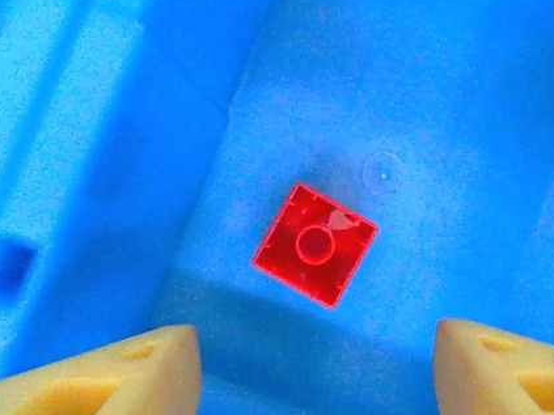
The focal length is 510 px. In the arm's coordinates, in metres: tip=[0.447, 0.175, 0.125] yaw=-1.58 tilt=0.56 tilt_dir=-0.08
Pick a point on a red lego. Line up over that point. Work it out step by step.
Red lego: at (313, 244)
Spot straight below the gripper: (306, 287)
Offset right in the picture ≈ 0.003 m
Offset up in the picture ≈ 0.014 m
Picture right, in the arm's axes = (cos(yaw), sin(yaw)) = (cos(-1.58), sin(-1.58)) = (-0.009, -1.000)
Picture up, in the arm's axes = (-sin(yaw), cos(yaw)) = (1.000, -0.009)
Move = offset right × picture right + offset up × picture up = 0.003 × (-0.009, -1.000) + 0.014 × (1.000, -0.009) = (0.014, -0.003) m
Goal = tip + move = (0.447, 0.175) + (0.014, -0.003) = (0.461, 0.172) m
Distance to move = √(0.014² + (-0.003)²) = 0.014 m
Lined up to begin with (within 0.02 m)? 0.014 < 0.02, so yes
